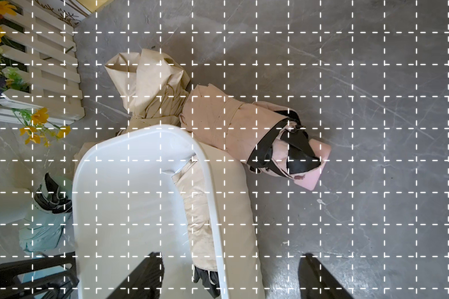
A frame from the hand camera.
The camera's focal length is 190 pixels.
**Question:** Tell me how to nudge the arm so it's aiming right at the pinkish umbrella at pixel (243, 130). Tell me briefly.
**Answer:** It needs 1.8 cm to the right and 1.2 cm up.

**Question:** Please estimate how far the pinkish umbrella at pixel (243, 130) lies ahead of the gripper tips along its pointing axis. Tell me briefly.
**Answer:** Around 14.5 cm to go.

